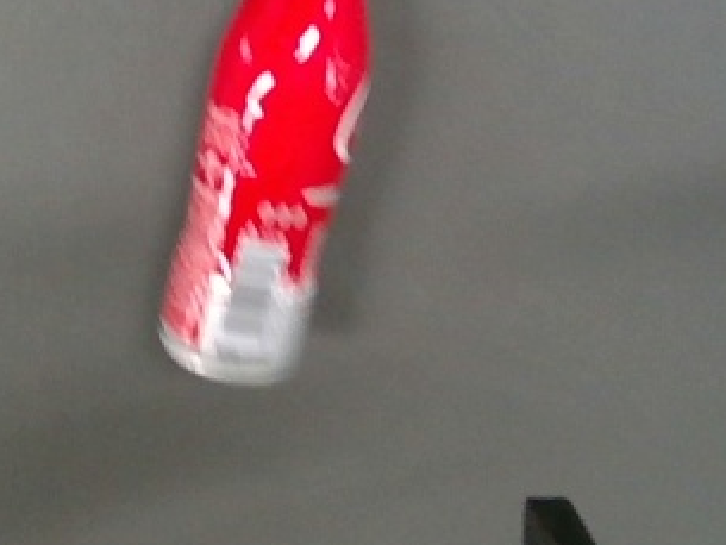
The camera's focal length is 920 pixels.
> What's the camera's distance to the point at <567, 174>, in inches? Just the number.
14.0
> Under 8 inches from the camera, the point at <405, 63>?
No
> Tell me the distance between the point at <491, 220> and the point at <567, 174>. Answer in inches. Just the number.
1.3
